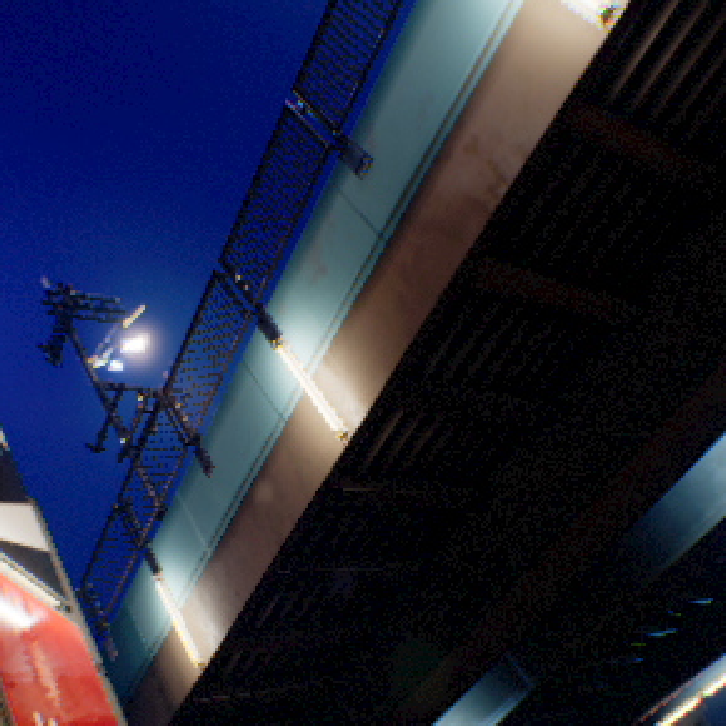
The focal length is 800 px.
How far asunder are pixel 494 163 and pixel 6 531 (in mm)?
6826

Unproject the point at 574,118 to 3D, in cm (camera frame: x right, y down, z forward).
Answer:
(201, -223, 869)

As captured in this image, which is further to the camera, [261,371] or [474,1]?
[261,371]

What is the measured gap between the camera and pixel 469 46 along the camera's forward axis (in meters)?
9.36

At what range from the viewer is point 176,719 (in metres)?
12.9

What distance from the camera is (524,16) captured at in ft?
29.3

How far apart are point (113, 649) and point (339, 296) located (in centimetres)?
862

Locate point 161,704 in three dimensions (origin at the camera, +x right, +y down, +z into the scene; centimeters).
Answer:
(-359, 608, 1309)

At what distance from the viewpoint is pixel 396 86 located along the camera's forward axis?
10091 millimetres

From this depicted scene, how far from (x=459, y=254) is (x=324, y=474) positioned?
3.26 metres

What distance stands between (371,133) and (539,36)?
2287 mm

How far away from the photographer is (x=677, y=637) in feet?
88.2

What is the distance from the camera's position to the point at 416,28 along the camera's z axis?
994 centimetres

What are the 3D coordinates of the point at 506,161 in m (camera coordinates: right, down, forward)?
(1.40, -1.90, 8.87)

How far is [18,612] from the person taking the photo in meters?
7.84

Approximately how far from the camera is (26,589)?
8.47 m

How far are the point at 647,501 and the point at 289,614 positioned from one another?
239 inches

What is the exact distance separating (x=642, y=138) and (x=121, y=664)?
11960mm

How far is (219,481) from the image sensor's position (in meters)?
12.2
